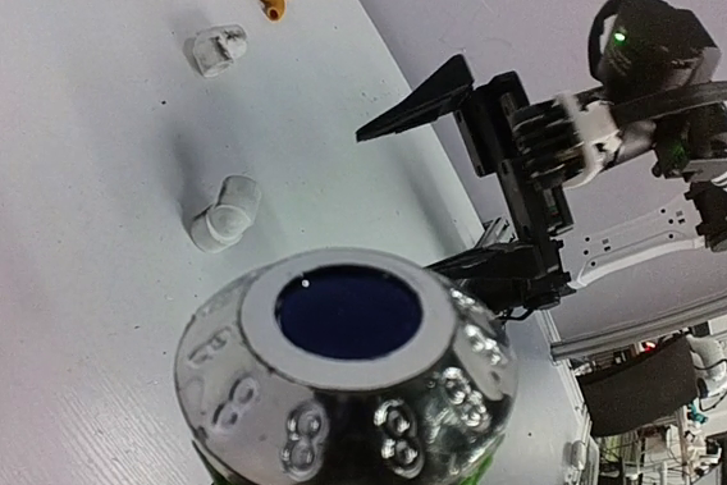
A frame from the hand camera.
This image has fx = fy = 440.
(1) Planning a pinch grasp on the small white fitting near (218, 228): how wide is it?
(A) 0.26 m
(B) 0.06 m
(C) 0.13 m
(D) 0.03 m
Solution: D
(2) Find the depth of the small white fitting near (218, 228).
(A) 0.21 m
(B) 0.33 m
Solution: B
